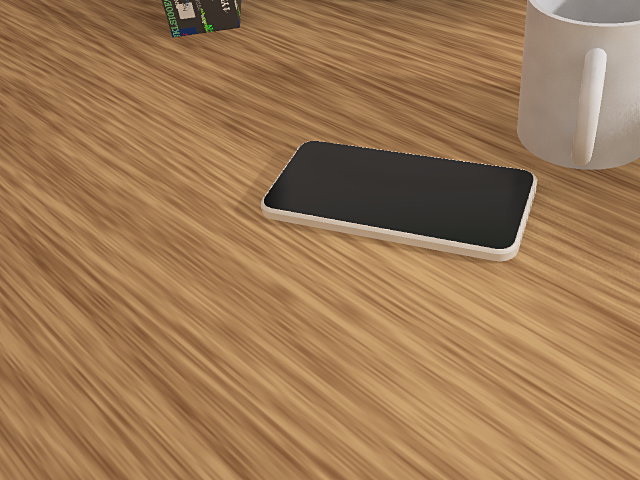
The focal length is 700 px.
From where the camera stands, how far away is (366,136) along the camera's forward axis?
17.47 inches

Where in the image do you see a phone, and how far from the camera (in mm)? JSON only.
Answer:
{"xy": [405, 198], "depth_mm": 382}

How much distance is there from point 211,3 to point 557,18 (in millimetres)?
308

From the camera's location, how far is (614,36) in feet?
1.11

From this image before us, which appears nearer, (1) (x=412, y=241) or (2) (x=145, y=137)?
(1) (x=412, y=241)

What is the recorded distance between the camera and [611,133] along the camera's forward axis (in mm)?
376

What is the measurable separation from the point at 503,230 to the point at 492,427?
4.31 inches

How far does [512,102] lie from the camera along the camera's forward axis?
45.1 centimetres

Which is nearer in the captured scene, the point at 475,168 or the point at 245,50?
the point at 475,168

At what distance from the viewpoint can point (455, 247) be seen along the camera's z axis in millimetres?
353

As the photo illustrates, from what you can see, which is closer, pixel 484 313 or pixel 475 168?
pixel 484 313

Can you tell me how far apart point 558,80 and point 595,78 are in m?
0.04

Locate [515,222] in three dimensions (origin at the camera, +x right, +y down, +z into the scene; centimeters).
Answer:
(9.9, -0.9, 35.8)

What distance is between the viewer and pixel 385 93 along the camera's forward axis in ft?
1.57

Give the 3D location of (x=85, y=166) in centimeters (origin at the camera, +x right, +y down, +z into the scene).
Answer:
(-15.3, -4.8, 45.8)

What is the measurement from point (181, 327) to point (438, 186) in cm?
15.7

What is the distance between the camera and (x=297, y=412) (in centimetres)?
30.0

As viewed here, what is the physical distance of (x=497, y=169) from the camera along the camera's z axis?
39.0 cm
